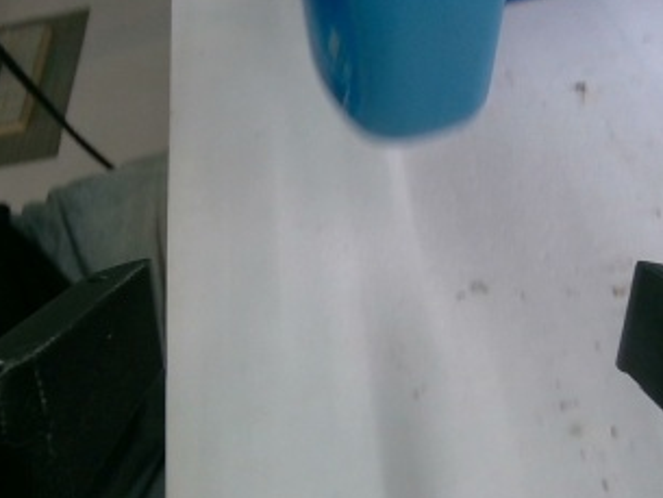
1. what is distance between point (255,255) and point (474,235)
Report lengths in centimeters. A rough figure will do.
12 cm
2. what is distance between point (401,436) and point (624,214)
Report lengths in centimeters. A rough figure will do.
16 cm
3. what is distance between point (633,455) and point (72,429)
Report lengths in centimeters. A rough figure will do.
21 cm
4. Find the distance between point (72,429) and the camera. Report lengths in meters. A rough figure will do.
0.07 m
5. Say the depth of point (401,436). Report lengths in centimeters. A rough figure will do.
21 cm
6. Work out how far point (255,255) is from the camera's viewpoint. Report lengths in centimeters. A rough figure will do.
26 cm
